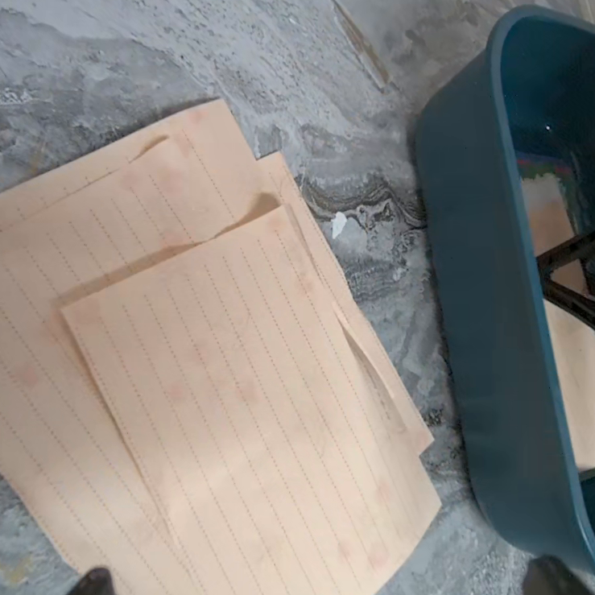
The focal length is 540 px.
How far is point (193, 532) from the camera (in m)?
0.186
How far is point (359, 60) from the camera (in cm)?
27.2
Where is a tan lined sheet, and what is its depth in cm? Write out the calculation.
Pixel: (302, 504)
Opposite edges: (162, 505), (377, 400)
Apparent size = sqrt((377 - 162)^2 + (505 - 400)^2) = 239 px
Actual size: about 9.4 cm
Distance from the camera = focal length * actual size / apparent size = 540 * 9.4 / 239 = 21.2 cm
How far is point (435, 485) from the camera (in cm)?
24.7
